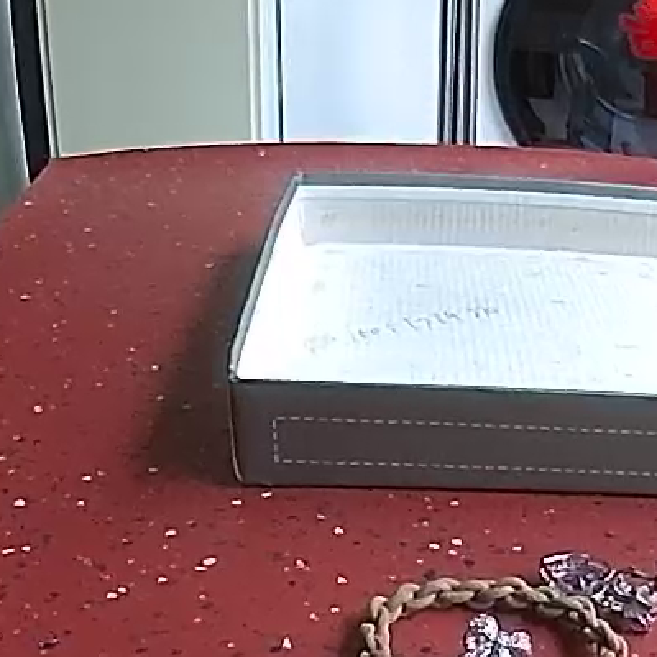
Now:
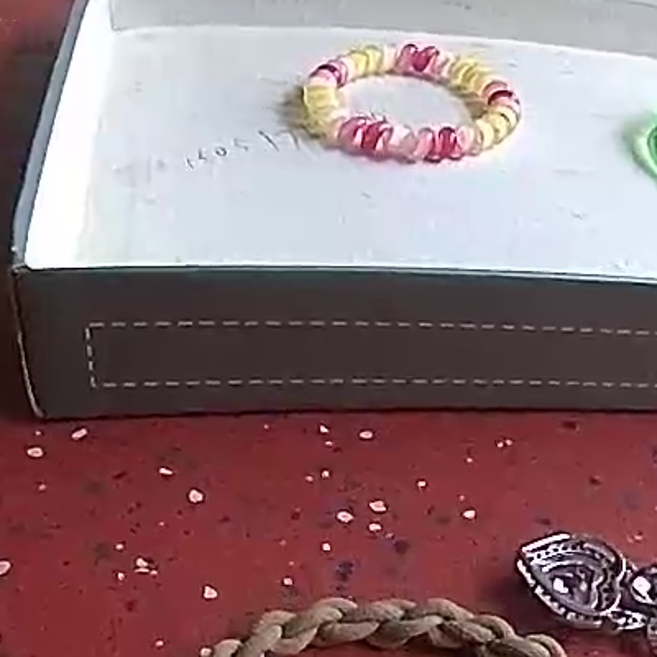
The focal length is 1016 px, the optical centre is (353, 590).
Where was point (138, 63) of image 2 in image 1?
[322, 268]
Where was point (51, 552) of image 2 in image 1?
[244, 555]
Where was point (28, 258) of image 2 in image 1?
[237, 377]
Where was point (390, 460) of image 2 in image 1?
[469, 518]
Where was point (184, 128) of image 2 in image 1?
[352, 315]
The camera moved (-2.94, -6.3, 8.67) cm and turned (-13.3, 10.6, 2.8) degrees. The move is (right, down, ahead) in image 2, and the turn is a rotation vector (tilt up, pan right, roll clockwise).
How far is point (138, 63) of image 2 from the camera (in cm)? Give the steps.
In image 1: (322, 268)
Lens distortion: too large to triangulate
Depth by eye: about 29.1 cm
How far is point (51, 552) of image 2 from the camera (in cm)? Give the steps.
In image 1: (244, 555)
Lens distortion: too large to triangulate
Depth by eye: about 17.3 cm
